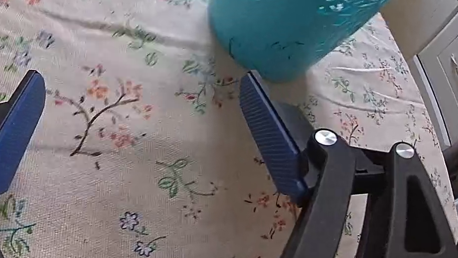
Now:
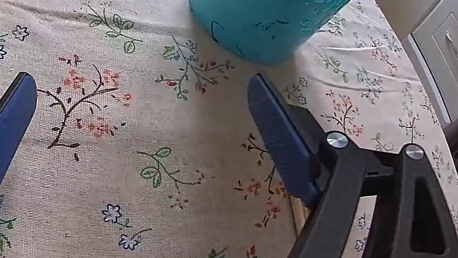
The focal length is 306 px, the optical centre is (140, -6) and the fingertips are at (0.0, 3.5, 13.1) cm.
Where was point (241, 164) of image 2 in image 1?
[253, 178]
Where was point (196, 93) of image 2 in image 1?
[213, 108]
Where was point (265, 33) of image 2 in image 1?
[281, 52]
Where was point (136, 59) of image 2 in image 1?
[158, 72]
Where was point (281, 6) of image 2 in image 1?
[300, 27]
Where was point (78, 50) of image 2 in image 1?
[102, 60]
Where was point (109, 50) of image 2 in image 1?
[131, 61]
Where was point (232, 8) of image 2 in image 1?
[254, 27]
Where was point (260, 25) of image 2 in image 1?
[277, 45]
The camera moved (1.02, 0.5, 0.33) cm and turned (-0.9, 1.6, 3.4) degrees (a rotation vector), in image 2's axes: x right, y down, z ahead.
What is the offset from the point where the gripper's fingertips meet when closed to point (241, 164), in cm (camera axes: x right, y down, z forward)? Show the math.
In image 1: (253, 178)
Lens distortion: too large to triangulate
Depth by eye ~ 14.3 cm
Right of the camera ~ 5.6 cm
Down from the camera ~ 9.4 cm
Offset = (right, down, depth) - fingertips = (5.6, 9.4, 14.3) - (0.0, 3.5, 13.1) = (5.6, 5.9, 1.2) cm
Between the fingers? no
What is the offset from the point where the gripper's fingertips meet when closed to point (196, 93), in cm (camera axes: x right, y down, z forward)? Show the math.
In image 1: (213, 108)
Lens distortion: too large to triangulate
Depth by eye ~ 17.2 cm
Right of the camera ~ 3.3 cm
Down from the camera ~ 5.9 cm
Offset = (right, down, depth) - fingertips = (3.3, 5.9, 17.2) - (0.0, 3.5, 13.1) = (3.3, 2.4, 4.1) cm
Between the fingers? no
